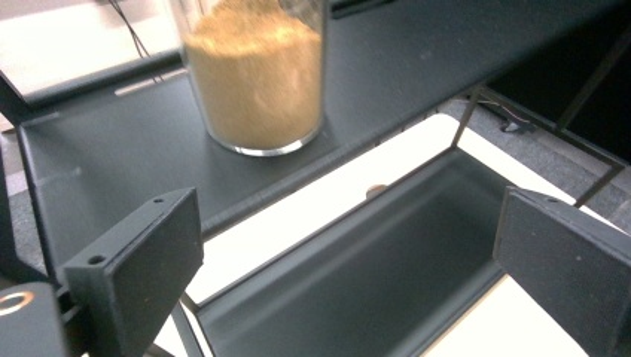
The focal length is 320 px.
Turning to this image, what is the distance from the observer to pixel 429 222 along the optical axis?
0.46 meters

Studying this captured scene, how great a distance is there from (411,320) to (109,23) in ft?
5.74

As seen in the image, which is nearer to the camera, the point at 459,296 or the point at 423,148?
the point at 459,296

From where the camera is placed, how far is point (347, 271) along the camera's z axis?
1.366ft

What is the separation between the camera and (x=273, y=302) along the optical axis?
1.282ft

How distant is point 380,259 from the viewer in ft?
1.40

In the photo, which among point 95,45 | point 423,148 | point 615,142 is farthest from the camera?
point 95,45

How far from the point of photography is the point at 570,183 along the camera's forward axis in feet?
4.05

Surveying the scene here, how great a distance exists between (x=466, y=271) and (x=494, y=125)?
128.1cm

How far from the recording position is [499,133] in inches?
56.46

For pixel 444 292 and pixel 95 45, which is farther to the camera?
pixel 95 45

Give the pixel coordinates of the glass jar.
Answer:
(256, 73)

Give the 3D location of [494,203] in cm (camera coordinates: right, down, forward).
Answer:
(27.0, 3.7, 48.5)

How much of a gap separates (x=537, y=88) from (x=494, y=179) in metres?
0.15

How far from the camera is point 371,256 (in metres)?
0.43

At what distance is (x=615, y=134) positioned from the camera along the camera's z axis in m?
0.37

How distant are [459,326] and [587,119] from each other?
0.968 ft

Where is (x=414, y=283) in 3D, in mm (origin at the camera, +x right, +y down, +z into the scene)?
(124, 131, 404)
